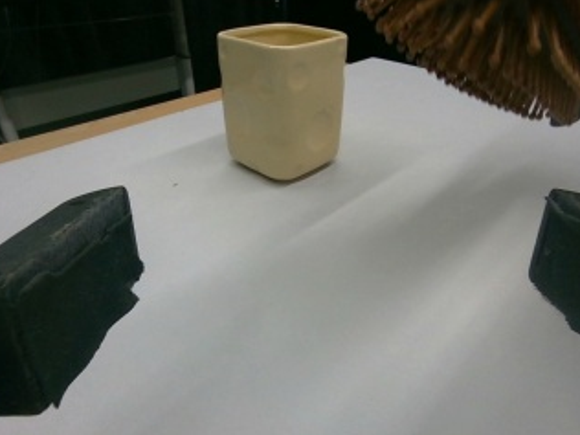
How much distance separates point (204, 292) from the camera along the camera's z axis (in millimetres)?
234

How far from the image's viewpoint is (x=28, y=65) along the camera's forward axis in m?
1.45

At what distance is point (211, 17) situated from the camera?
1745mm

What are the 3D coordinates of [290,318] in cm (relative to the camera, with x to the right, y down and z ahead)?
(0.1, 5.5, 21.8)

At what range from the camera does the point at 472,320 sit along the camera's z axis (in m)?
0.22

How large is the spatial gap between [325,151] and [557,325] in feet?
0.69

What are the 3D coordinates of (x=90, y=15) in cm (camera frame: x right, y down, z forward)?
(-74.3, -75.5, 151.0)

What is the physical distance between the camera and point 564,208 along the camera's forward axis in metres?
0.07

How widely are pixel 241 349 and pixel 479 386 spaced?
0.380 ft

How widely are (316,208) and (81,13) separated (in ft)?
5.25

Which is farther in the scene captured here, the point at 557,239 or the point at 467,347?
the point at 467,347

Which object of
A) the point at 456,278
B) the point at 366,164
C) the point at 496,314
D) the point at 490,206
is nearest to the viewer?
the point at 496,314

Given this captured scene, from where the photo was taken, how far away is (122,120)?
0.51 metres

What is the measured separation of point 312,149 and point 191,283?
0.15m

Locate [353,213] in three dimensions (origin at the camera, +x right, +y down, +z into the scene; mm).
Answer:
(48, -3, 302)

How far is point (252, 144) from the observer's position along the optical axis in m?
0.33

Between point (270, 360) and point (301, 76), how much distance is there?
0.638 ft

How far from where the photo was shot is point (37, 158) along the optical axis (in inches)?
15.00

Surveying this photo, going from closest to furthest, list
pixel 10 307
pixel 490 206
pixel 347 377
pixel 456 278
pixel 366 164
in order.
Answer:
pixel 10 307 < pixel 347 377 < pixel 456 278 < pixel 490 206 < pixel 366 164

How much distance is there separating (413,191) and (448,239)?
0.07 metres

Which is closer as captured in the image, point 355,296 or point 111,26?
point 355,296

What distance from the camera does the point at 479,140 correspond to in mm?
415
